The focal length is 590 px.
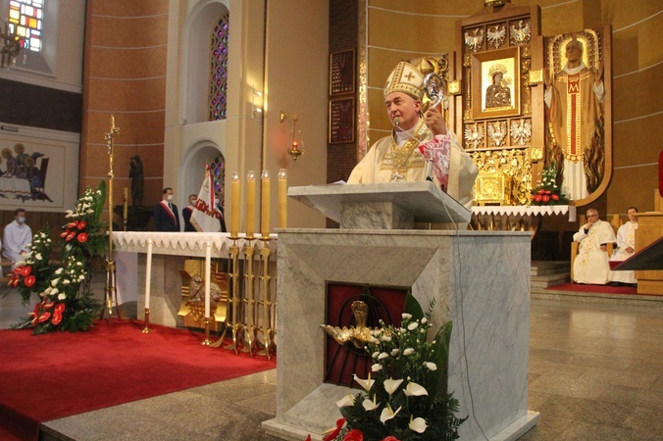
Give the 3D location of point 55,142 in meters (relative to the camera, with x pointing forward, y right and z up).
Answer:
(13.58, -6.37, 1.80)

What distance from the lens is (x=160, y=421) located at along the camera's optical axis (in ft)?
9.61

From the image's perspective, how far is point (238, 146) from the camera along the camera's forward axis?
10.9 m

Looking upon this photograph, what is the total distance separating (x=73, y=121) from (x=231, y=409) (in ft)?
41.2

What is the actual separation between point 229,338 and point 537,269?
644cm

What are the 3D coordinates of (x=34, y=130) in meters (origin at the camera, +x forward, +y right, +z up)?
(13.22, -6.67, 2.02)

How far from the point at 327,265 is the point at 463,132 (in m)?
9.77

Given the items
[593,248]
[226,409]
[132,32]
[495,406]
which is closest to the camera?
[495,406]

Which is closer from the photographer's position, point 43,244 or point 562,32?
point 43,244

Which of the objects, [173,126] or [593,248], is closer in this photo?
[593,248]

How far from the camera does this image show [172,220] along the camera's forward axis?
9429mm

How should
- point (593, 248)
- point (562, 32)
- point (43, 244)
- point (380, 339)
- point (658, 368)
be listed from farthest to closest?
point (562, 32), point (593, 248), point (43, 244), point (658, 368), point (380, 339)

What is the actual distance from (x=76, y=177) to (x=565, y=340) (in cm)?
1199

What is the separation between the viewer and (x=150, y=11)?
1421 cm

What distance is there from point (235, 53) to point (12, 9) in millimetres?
5901

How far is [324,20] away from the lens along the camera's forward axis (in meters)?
12.8

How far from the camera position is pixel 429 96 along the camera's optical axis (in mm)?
2876

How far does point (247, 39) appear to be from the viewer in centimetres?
1092

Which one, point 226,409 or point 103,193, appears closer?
point 226,409

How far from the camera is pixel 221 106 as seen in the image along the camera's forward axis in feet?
39.7

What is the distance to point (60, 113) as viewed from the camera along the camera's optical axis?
44.8ft

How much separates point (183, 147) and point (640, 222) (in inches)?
327

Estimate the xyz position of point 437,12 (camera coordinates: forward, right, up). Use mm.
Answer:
(12941, 2311, 4528)
